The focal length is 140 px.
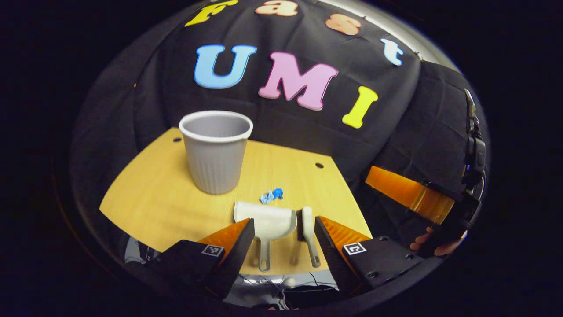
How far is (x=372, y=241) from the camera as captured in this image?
68 millimetres

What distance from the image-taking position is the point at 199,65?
44.4cm

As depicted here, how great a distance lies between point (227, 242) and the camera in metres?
0.09

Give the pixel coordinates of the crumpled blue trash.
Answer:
(272, 195)

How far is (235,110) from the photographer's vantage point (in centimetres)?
64.2
